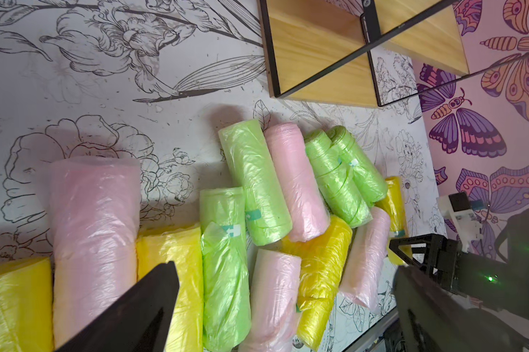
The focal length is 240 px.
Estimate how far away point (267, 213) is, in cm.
26.4
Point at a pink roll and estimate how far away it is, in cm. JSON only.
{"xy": [283, 135], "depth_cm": 30.4}
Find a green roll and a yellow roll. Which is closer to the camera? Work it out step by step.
Green roll: at (243, 141), depth ≈ 26.4 cm
Yellow roll: at (5, 293), depth ≈ 14.2 cm
Comparison: 14.2 < 26.4
Answer: yellow roll
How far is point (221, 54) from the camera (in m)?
0.318
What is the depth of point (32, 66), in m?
0.201
